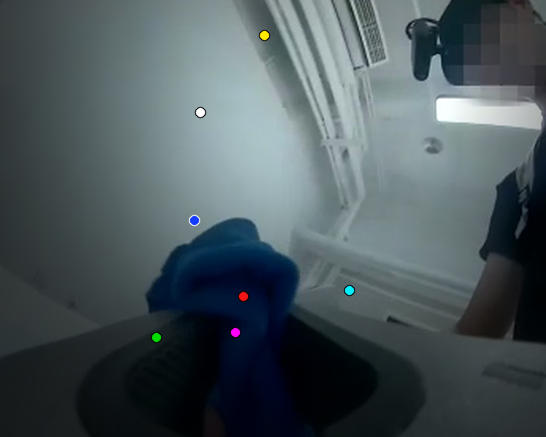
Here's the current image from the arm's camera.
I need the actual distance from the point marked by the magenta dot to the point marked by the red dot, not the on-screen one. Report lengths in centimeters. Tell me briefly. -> Somewhere around 2 centimeters.
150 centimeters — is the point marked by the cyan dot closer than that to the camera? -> No
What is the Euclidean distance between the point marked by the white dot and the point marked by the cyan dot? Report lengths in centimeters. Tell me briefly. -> Around 223 centimeters.
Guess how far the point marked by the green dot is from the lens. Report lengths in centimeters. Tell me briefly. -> 8 centimeters or so.
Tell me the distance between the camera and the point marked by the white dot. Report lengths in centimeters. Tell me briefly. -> That's 149 centimeters.
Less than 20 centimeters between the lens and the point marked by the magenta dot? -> Yes
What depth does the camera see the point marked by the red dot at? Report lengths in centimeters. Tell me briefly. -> The depth is 11 centimeters.
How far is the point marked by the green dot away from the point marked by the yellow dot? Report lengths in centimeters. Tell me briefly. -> I'd say 232 centimeters.
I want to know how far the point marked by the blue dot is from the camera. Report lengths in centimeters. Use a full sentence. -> The camera is 168 centimeters from the point marked by the blue dot.
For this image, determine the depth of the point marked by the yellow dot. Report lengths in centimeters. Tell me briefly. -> I'd estimate 173 centimeters.
